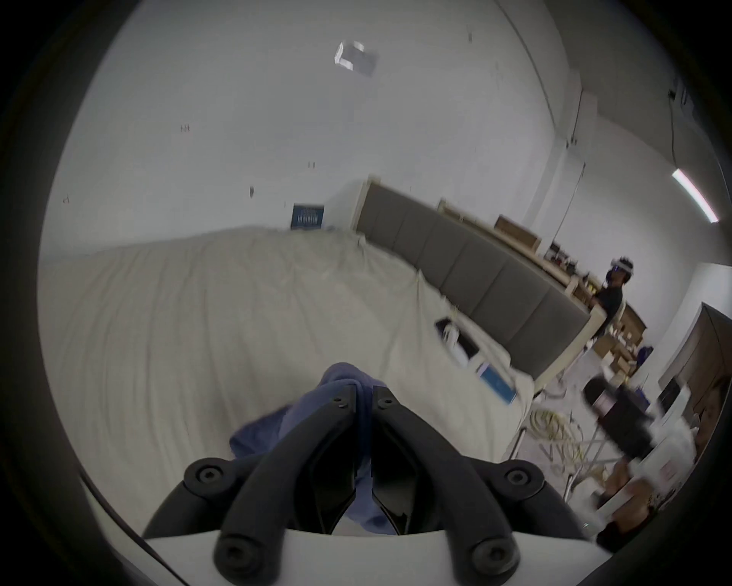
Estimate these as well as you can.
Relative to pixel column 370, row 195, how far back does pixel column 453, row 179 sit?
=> 19.9 inches
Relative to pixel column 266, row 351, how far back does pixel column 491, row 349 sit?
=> 7.2 inches
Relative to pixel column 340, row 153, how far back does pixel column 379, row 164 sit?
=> 6.6 inches
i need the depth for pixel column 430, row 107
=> 39.2 inches
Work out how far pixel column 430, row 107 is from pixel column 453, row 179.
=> 26.7 inches
